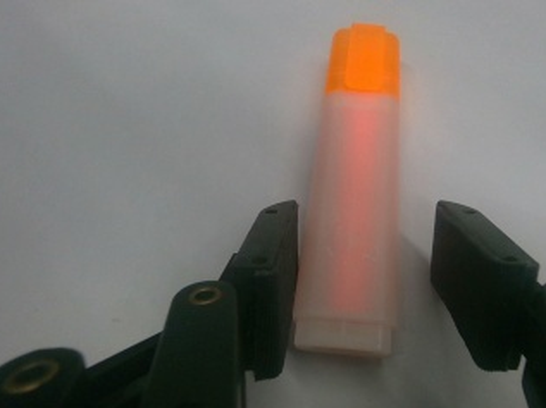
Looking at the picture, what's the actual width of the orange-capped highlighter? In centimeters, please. 2.5 cm.
